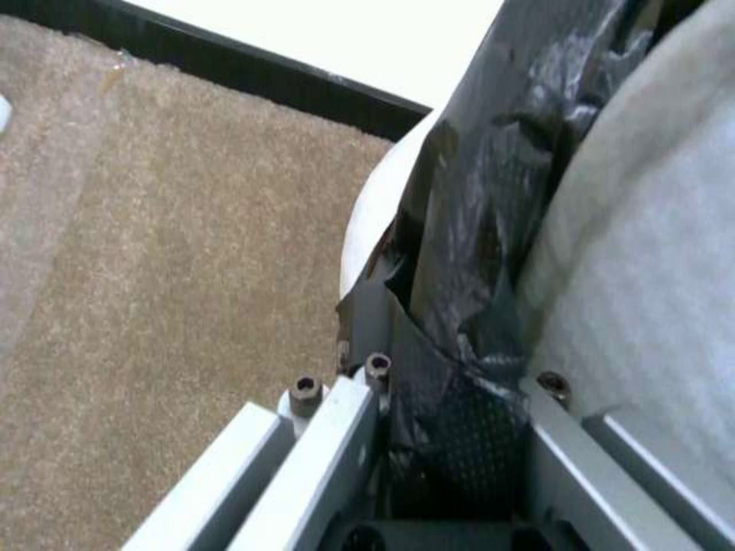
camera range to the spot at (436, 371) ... 8 cm
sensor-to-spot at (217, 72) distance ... 43 cm
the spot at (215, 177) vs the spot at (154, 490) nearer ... the spot at (154, 490)
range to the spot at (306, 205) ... 43 cm
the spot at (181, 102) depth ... 42 cm
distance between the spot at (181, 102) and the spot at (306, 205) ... 17 cm
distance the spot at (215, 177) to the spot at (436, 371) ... 38 cm
